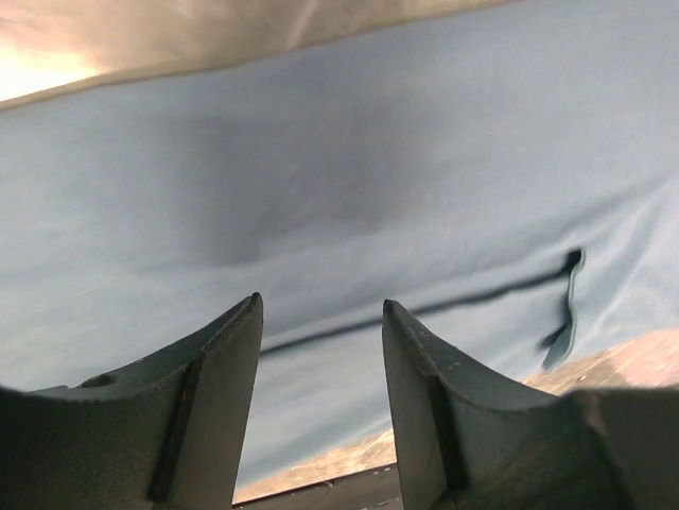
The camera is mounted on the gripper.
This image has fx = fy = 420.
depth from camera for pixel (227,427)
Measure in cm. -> about 11 cm
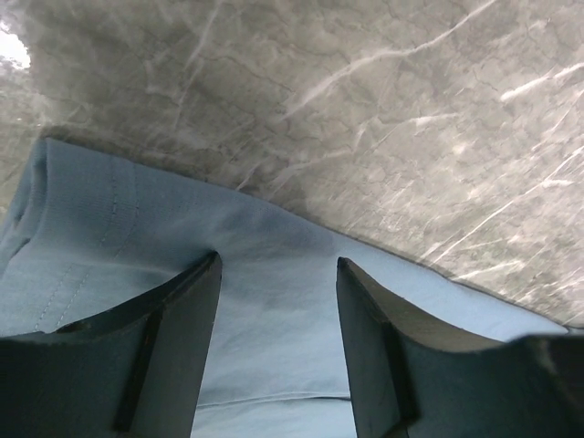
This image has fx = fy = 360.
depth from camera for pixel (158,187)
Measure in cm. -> about 12 cm
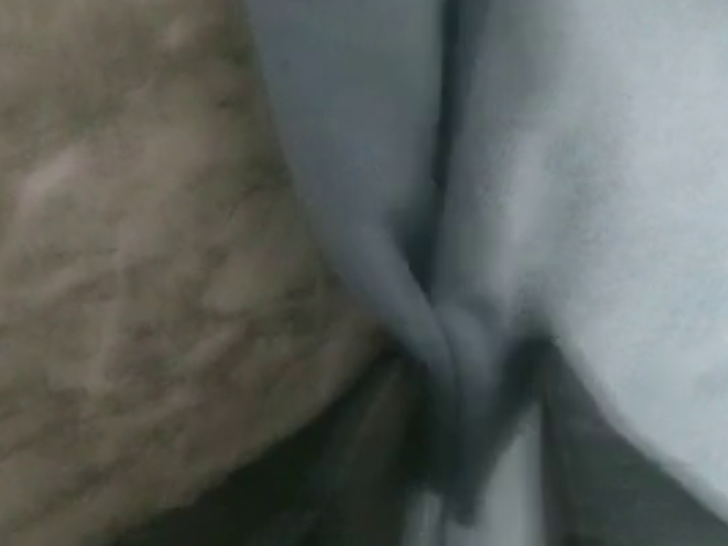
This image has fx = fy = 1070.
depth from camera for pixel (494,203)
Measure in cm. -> about 13 cm
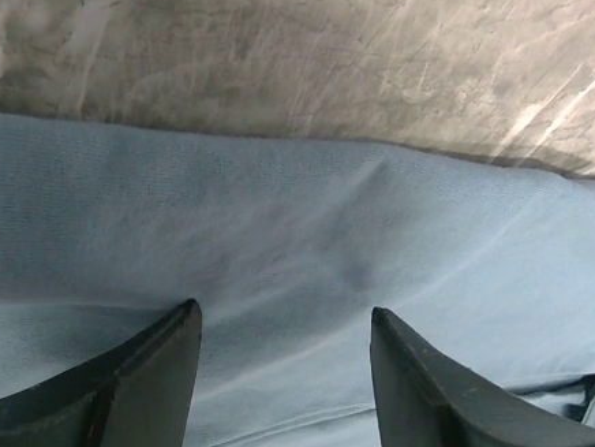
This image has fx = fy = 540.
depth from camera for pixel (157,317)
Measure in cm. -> about 14 cm
